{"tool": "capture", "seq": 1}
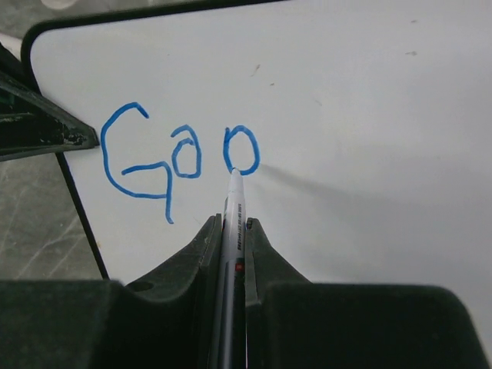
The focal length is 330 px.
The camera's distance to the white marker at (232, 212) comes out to 142 mm.
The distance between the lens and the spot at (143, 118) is 211 mm.
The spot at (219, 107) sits 203 mm from the camera.
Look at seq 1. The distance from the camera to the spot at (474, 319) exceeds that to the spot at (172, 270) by 159 mm.
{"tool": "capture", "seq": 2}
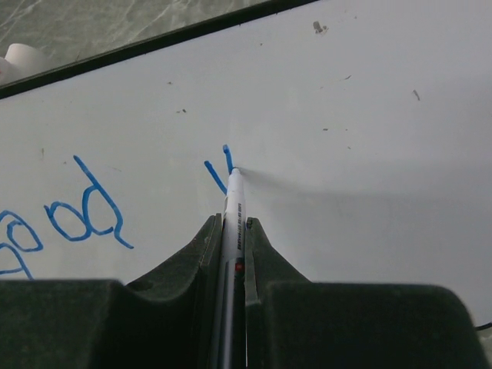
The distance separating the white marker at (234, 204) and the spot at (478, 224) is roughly 183 mm.
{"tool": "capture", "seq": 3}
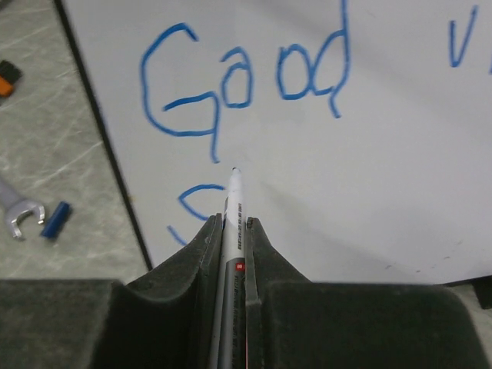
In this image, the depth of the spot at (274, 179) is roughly 245 mm.
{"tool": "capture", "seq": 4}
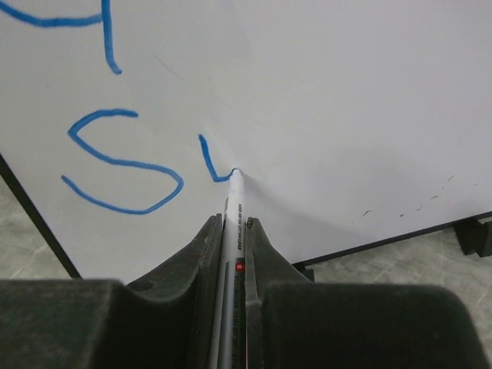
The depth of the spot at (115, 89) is 153 mm.
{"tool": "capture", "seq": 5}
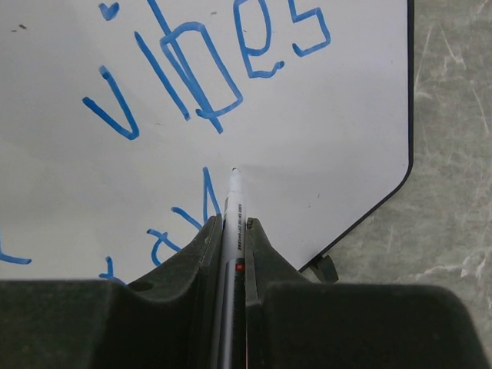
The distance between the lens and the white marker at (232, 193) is 162 mm.
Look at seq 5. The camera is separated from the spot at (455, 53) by 389 mm.
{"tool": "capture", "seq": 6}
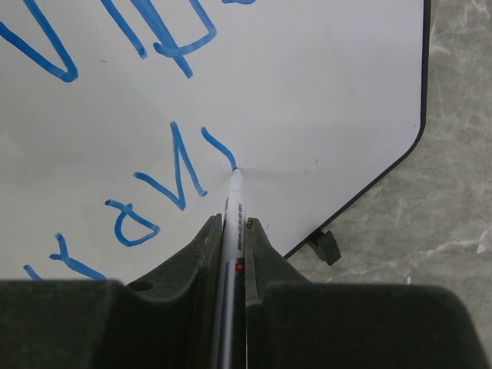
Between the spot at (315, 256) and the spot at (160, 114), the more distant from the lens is the spot at (315, 256).
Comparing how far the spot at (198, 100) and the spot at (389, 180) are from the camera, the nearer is the spot at (198, 100).
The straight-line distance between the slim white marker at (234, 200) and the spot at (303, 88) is 76 mm.
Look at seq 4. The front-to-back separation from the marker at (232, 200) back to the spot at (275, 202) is 56 mm.
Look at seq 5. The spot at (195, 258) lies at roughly 95 mm from the camera.
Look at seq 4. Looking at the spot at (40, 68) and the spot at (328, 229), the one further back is the spot at (328, 229).
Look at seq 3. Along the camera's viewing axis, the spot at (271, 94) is 217 mm out.
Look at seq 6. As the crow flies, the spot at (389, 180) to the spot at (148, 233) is 225 mm.
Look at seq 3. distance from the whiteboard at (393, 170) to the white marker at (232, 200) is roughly 155 mm
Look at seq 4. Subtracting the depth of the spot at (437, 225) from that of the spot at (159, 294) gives -200 mm.
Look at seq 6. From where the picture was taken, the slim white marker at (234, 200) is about 155 mm away.
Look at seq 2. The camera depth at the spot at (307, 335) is 32 mm.
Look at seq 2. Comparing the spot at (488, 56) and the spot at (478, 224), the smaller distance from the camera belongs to the spot at (488, 56).
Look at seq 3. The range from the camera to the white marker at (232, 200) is 155 mm.
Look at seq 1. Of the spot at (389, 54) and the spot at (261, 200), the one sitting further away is the spot at (261, 200).
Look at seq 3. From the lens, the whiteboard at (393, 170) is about 253 mm away.
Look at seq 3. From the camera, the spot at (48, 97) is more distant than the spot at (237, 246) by 313 mm.
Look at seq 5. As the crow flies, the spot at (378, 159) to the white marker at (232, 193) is 170 mm.
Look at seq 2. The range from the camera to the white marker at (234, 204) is 151 mm.
